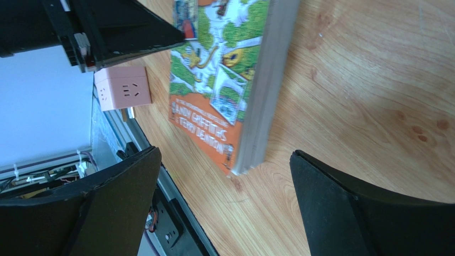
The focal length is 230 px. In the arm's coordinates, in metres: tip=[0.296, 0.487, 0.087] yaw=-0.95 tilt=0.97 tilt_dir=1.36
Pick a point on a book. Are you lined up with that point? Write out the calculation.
Book: at (228, 64)
Where the gripper would land, going straight down: (281, 134)
Error right in the image: about -0.031 m
Error up in the image: about 0.059 m
Image right, in the arm's axes = (cos(yaw), sin(yaw)) = (cos(-0.95), sin(-0.95)) = (0.582, -0.813)
Image up, in the arm's axes = (-sin(yaw), cos(yaw)) = (0.813, 0.582)
Move = error right * image right + error up * image up = -0.031 * (0.582, -0.813) + 0.059 * (0.813, 0.582) = (0.030, 0.060) m
New position = tip + move = (0.296, 0.487) + (0.030, 0.060) = (0.326, 0.547) m
Length of the move = sqrt(0.030^2 + 0.060^2) = 0.067 m
Lined up (within 0.02 m)? 0.067 >= 0.02, so no
